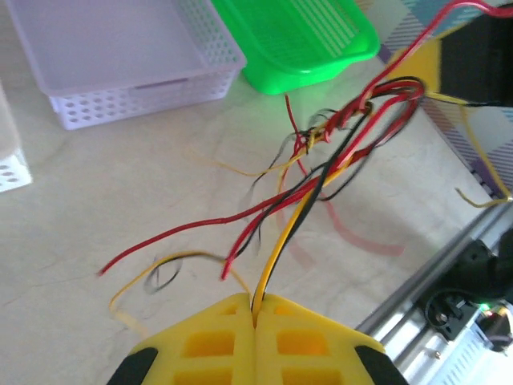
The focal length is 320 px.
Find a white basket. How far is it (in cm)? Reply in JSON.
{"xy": [109, 60], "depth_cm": 45.8}
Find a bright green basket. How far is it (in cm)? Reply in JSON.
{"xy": [298, 43], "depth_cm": 62.0}
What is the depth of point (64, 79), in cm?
42.0
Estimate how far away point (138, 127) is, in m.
0.430
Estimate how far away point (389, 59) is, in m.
0.766
